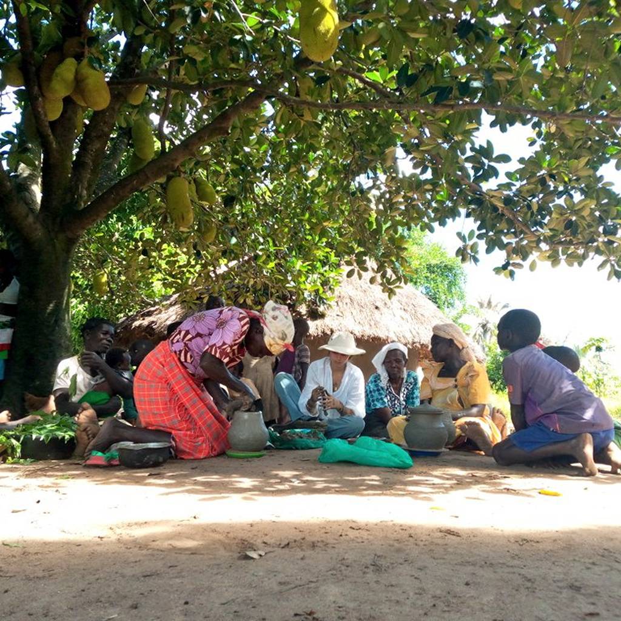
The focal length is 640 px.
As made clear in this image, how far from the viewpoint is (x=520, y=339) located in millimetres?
4949

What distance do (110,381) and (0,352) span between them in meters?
0.93

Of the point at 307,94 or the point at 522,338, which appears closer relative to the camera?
the point at 307,94

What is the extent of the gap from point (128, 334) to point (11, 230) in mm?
6250

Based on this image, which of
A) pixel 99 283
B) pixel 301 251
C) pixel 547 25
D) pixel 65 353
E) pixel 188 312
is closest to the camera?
pixel 547 25

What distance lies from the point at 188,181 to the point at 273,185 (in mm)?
2260

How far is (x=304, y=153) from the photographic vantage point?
584cm

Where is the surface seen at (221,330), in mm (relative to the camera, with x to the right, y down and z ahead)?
(-655, 144, 4664)

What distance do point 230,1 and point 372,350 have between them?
333 inches

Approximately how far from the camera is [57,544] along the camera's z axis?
2.54 metres

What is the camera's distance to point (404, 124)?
4.25 metres

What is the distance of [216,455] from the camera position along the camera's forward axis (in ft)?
16.7

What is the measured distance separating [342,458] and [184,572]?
262 cm

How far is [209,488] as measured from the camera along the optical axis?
3.69 meters

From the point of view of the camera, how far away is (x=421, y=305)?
12.6 metres

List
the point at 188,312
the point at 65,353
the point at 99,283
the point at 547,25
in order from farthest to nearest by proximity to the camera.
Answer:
the point at 188,312
the point at 99,283
the point at 65,353
the point at 547,25

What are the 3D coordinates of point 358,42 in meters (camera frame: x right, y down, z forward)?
(0.25, -1.40, 3.33)

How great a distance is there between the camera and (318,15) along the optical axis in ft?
9.04

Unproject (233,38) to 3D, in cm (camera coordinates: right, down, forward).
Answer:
(-47, -165, 387)

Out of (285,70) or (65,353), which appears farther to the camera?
(65,353)

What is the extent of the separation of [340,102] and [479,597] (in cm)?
312

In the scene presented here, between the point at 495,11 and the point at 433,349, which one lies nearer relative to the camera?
the point at 495,11

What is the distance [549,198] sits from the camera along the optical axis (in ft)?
15.2
